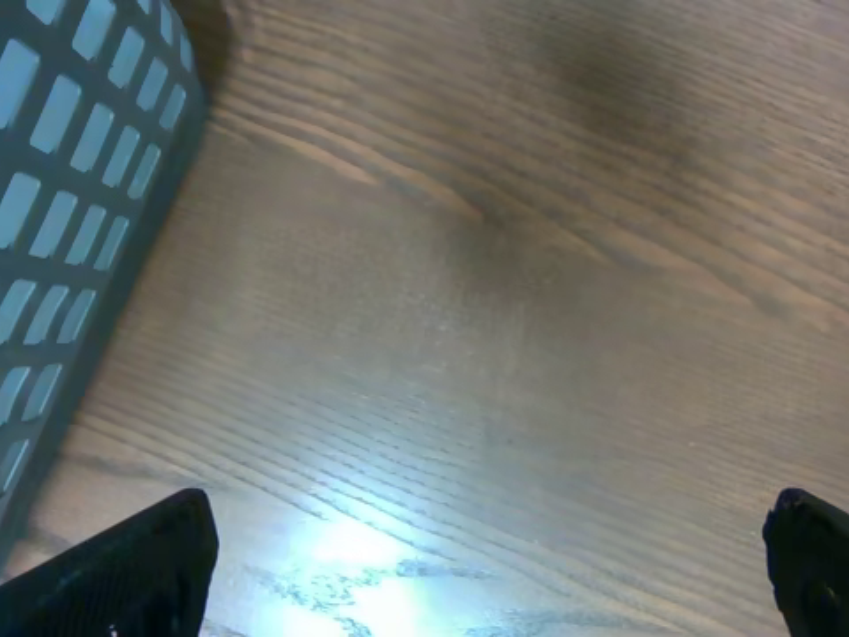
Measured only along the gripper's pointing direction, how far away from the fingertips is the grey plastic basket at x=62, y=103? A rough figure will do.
The grey plastic basket at x=62, y=103: 14 cm.

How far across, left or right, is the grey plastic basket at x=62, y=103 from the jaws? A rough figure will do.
Looks like 15 cm left.

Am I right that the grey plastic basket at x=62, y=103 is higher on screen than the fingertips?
Yes.

